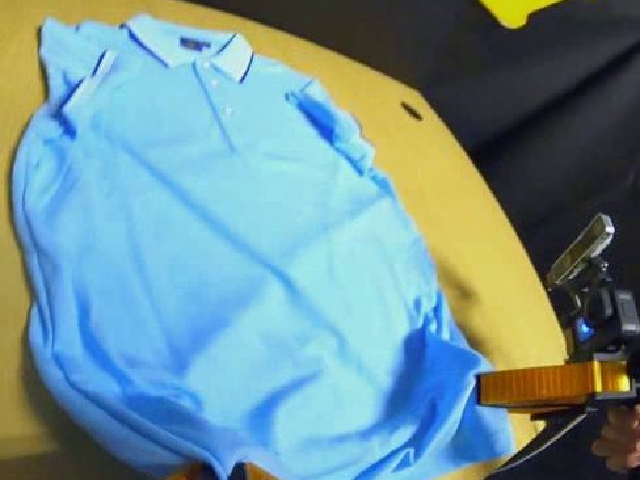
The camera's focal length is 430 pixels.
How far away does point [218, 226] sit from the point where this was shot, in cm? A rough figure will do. Roughly 30 cm from the viewpoint.
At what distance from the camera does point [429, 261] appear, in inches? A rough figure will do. About 18 in.
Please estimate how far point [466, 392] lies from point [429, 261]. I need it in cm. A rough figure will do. Around 19 cm, point to point.
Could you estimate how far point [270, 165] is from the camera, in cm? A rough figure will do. I'd say 39 cm.
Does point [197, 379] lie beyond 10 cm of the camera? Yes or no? Yes
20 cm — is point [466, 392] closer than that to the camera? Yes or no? No
